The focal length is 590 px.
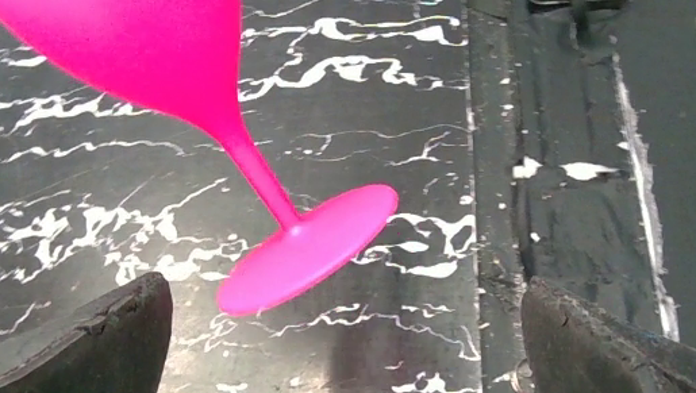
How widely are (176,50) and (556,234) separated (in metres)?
0.24

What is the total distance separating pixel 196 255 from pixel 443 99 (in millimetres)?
186

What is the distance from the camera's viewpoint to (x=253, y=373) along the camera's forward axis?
313 millimetres

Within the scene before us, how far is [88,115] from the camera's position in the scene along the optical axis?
42.8cm

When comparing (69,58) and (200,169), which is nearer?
(69,58)

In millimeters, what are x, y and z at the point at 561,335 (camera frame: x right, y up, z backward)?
(44, -29, -118)

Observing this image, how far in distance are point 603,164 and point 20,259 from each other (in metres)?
0.37

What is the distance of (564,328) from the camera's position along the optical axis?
0.12 m

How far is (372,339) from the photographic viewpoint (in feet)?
1.02

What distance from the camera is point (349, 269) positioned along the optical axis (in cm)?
33.4

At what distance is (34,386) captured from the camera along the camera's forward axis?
0.08m

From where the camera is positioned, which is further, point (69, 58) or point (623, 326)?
point (69, 58)

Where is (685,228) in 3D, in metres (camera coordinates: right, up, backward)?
(0.184, -0.018, -0.314)

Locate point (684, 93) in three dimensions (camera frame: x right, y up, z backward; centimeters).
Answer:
(20.7, 6.3, -35.6)

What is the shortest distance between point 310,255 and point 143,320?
68 millimetres

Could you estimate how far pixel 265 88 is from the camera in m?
0.41

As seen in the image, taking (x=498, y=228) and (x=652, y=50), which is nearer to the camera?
(x=498, y=228)

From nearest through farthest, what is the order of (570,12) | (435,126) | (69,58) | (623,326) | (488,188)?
(623,326), (69,58), (488,188), (435,126), (570,12)

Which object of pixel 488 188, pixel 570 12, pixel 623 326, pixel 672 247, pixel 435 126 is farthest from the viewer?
pixel 570 12

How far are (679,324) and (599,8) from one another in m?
0.22

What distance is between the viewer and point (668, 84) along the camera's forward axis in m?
0.36

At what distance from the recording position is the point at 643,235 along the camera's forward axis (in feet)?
1.04

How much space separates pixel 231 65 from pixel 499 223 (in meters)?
0.20
